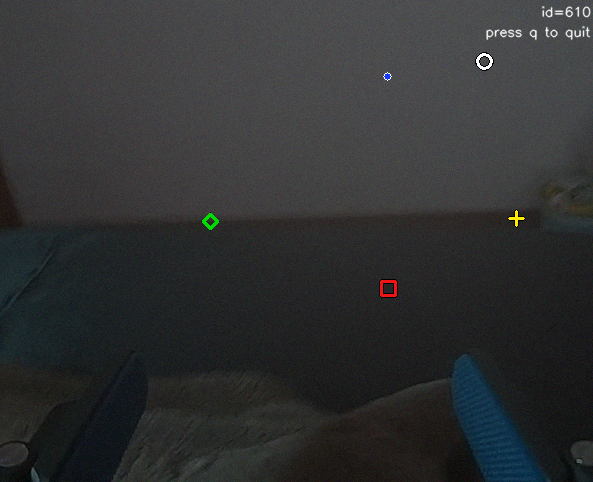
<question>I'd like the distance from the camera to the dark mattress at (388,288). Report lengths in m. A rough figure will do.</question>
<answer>0.3</answer>
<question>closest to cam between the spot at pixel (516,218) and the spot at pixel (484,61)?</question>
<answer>spot at pixel (484,61)</answer>
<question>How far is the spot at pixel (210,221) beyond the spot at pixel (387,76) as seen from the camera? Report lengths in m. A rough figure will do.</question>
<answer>0.4</answer>
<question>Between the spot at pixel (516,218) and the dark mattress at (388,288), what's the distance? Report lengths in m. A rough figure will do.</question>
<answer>1.3</answer>
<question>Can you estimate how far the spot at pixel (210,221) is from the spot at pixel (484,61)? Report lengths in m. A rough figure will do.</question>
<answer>1.0</answer>
